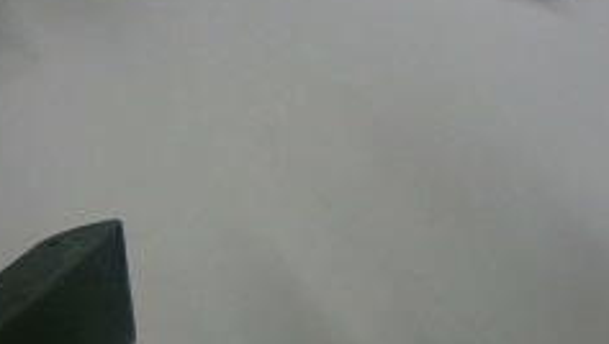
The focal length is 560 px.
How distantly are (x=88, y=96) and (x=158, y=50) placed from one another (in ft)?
0.105

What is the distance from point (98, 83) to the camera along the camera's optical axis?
223 mm

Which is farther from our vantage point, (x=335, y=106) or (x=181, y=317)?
(x=335, y=106)

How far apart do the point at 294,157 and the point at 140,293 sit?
0.211 feet

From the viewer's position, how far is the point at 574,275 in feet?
0.484

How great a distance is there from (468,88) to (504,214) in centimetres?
5.0

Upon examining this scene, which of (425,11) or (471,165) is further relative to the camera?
(425,11)

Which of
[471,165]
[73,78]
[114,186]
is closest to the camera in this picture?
[471,165]

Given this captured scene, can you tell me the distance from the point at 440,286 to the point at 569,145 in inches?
2.46

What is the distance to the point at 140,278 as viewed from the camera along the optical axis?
0.565ft

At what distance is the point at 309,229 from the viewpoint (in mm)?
171

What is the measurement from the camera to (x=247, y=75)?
0.211 metres

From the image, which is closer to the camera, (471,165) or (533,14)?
(471,165)

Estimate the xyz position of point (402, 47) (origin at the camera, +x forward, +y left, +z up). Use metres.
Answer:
(0.205, -0.036, 0.045)

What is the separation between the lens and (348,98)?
197 mm

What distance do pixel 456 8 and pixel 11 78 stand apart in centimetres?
17.8

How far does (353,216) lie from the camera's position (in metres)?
0.170

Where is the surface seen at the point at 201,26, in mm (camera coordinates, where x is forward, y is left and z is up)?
(231, 41, 58)

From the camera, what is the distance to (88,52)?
23.4cm

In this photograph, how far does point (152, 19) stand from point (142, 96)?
0.042 metres

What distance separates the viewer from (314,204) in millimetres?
175

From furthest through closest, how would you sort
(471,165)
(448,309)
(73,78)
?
(73,78) > (471,165) > (448,309)

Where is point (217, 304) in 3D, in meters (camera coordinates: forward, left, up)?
(0.163, 0.025, -0.039)
